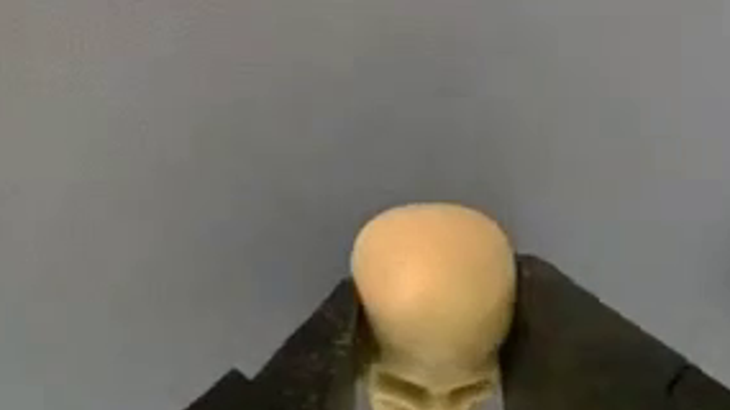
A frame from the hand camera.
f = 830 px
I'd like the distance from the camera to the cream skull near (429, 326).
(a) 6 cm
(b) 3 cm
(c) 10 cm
c
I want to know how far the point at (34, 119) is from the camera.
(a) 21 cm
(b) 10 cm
b
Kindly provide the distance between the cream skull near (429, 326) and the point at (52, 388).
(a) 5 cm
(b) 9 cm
a
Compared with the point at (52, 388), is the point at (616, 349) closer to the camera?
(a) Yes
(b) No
a
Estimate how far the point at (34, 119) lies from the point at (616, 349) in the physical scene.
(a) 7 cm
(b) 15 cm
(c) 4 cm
a
